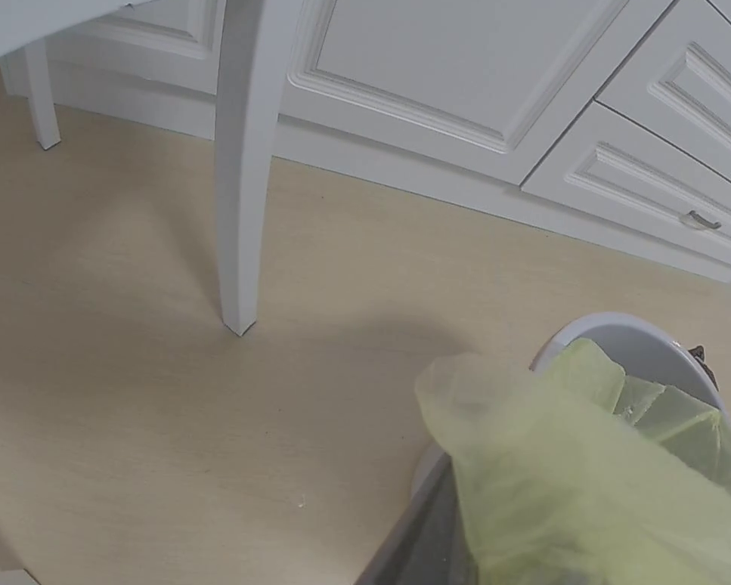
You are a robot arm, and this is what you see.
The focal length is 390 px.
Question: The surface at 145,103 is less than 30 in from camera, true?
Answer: Yes.

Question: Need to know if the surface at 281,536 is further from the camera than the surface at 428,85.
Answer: No.

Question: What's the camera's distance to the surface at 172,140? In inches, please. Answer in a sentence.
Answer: The distance from the camera to the surface at 172,140 is 20.1 in.

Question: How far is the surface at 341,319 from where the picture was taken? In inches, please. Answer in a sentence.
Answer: Seen from the camera, the surface at 341,319 lies at a depth of 18.1 in.

